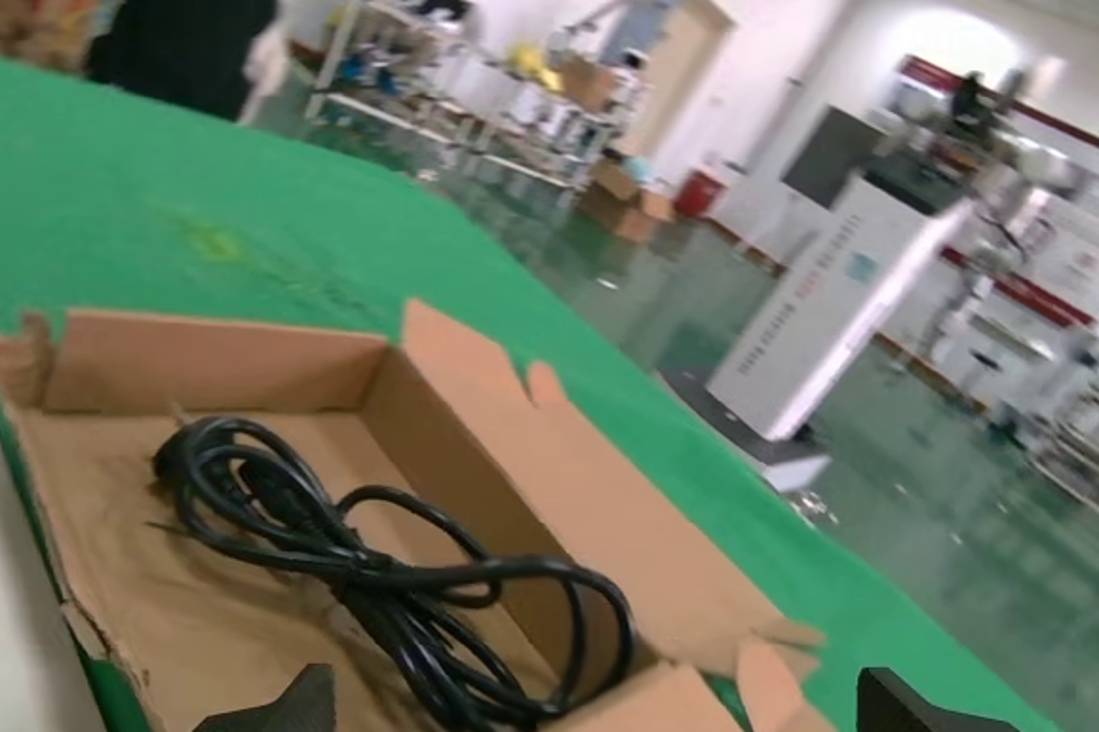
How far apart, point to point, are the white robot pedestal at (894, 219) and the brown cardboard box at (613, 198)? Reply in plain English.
About 3433 millimeters apart.
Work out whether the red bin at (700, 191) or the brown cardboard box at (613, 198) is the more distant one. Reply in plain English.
It's the red bin.
